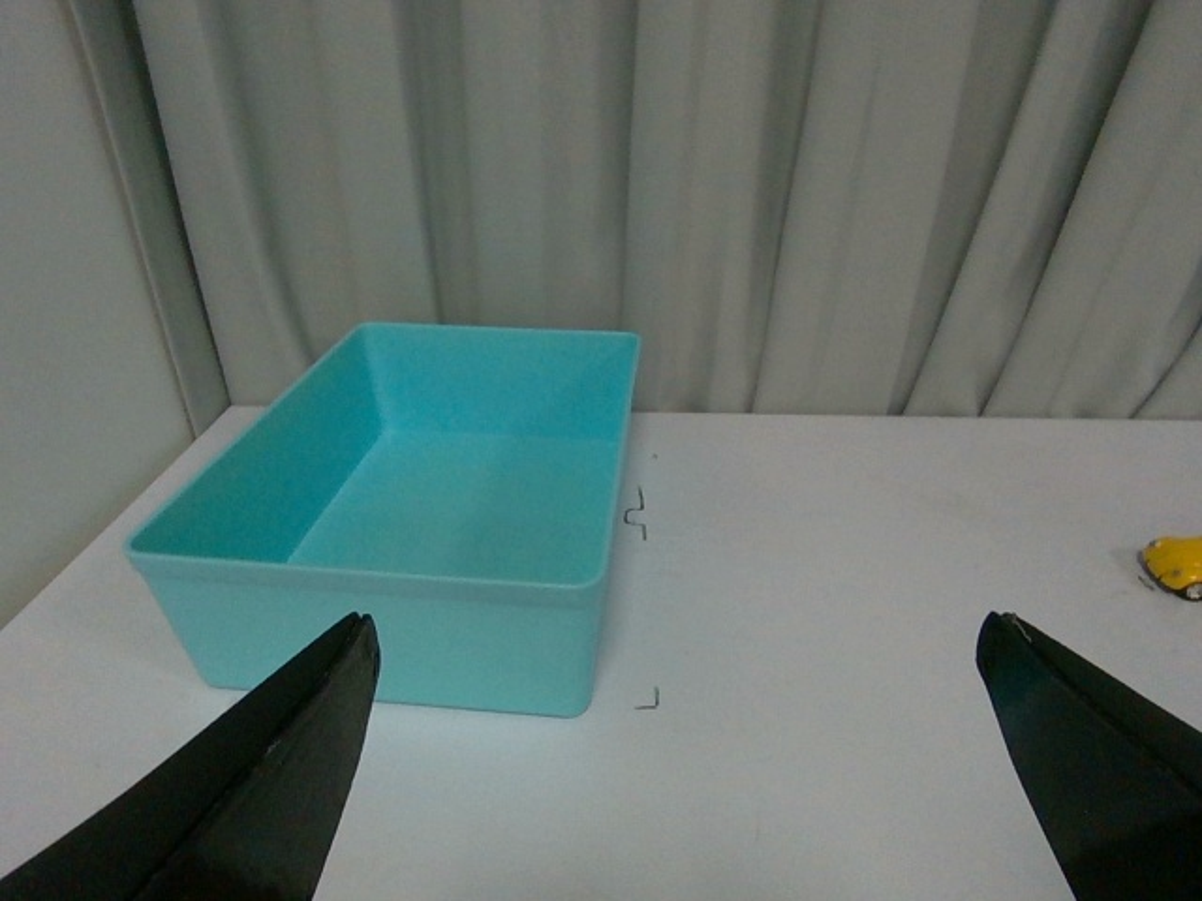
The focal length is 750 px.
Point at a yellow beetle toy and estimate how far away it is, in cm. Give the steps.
Pixel: (1176, 562)
Edges: (1170, 537), (1170, 592)
Apparent span = 592 - 537 = 55 px
Real span ≈ 3.8 cm
Distance from the camera = focal length × real span / apparent span = 750 × 3.8 / 55 = 51.8 cm
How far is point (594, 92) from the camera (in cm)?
53.1
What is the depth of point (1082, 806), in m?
0.082
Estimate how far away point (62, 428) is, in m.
0.509
